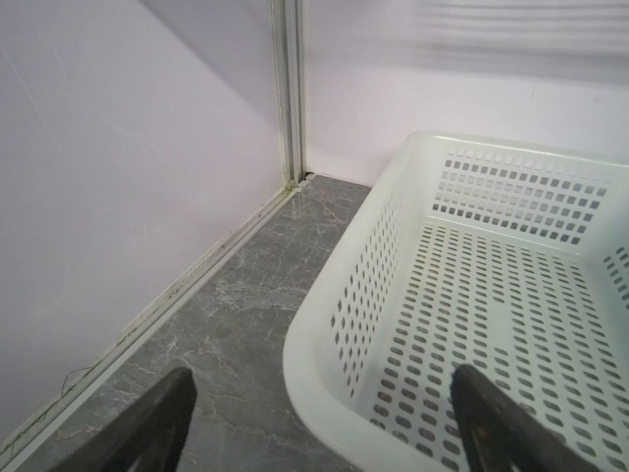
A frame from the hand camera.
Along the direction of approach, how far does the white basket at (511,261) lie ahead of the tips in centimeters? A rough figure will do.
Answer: Approximately 19 centimeters.
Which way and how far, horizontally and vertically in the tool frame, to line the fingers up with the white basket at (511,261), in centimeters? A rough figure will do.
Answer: It's 23 centimeters to the right and 8 centimeters down.
